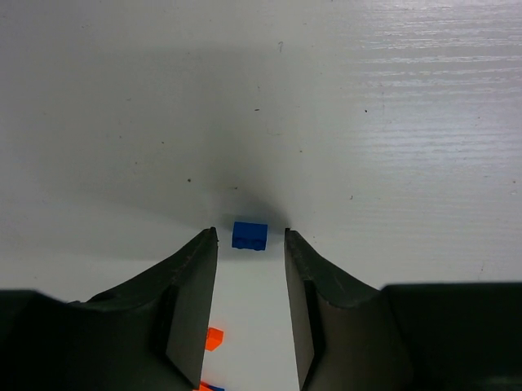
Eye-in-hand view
Current distance from fingertips to the blue lego at (249,235) in inches?
=> About 0.1 inches.
